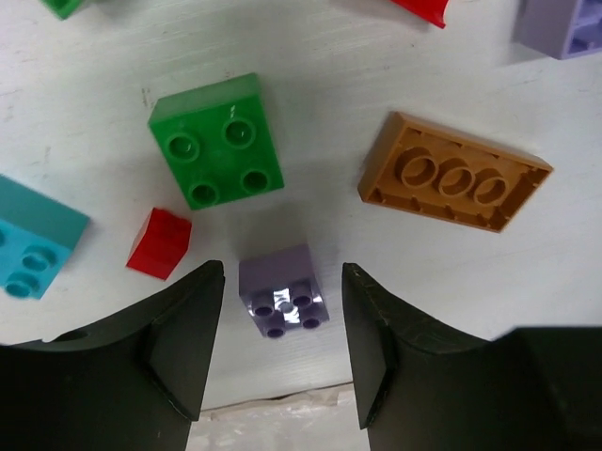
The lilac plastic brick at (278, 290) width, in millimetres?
30 millimetres
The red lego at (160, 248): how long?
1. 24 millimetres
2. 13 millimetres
1. 24 millimetres
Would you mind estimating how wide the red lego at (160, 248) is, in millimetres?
17 millimetres
